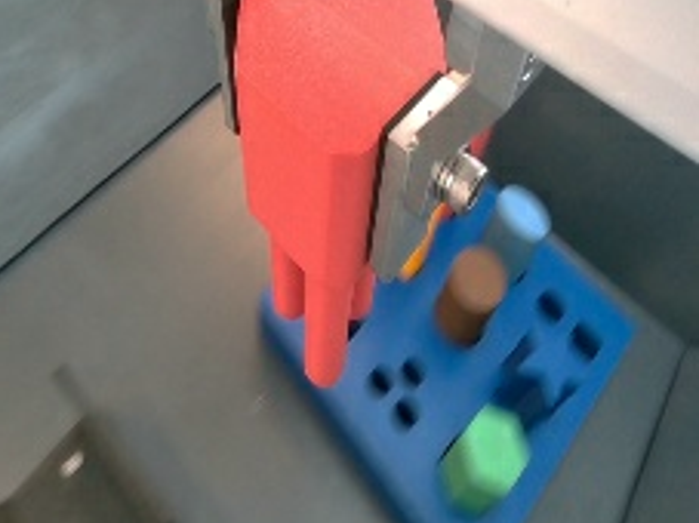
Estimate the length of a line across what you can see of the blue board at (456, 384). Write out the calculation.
Real size ≈ 24.2 cm
Opposite edges: (354, 457), (595, 287)
Size in pixels = √((595 − 354)² + (457 − 287)²) = 295 px
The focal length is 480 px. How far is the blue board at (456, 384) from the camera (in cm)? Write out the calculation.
Depth = focal length × real size / size in pixels = 480 × 24.2 / 295 = 39.4 cm
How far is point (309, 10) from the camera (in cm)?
13.0
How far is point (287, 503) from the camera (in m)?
0.383
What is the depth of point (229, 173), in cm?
51.8
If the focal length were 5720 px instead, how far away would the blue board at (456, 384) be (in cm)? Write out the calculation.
Depth = focal length × real size / size in pixels = 5720 × 24.2 / 295 = 469.2 cm
